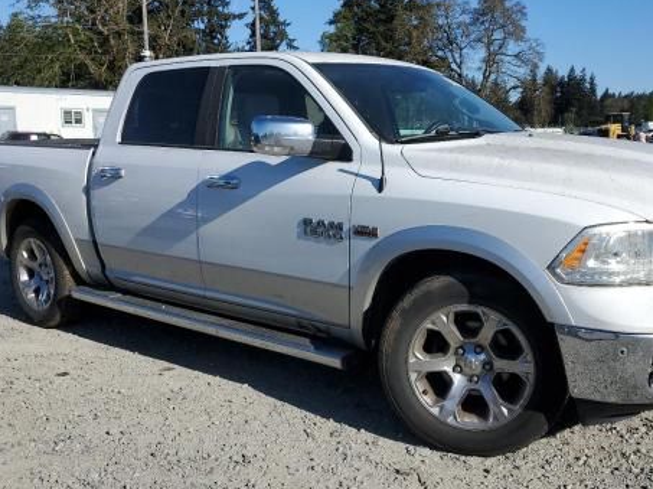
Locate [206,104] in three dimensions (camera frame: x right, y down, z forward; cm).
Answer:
(-72, -84, 480)

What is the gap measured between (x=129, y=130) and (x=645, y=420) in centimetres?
362

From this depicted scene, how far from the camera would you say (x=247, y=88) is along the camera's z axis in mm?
4650

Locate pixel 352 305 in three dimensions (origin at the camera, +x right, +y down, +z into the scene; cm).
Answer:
(13, 30, 392)

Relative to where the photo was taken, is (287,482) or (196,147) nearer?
(287,482)

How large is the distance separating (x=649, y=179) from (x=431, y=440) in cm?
153

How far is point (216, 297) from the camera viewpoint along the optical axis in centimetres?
466

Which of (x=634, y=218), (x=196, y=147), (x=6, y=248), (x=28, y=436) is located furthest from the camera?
(x=6, y=248)

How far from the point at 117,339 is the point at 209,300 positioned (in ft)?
4.58

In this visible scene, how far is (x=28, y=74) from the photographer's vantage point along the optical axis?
5385 cm

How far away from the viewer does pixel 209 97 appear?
4.79 meters

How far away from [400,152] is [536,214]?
0.84 metres

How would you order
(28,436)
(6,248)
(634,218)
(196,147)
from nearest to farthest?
(634,218) → (28,436) → (196,147) → (6,248)

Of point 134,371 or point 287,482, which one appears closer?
point 287,482

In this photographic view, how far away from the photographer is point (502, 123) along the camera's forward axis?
480 centimetres

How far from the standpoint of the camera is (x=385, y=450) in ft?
12.2

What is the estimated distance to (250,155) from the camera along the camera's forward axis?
4.41 metres

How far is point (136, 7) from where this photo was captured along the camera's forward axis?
61330mm

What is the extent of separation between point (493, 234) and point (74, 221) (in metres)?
3.29

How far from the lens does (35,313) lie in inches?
240

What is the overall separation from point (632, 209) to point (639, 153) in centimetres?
84

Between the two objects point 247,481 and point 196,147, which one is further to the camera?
point 196,147

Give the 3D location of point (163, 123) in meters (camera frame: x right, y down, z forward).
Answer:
(-1.03, -0.77, 5.06)
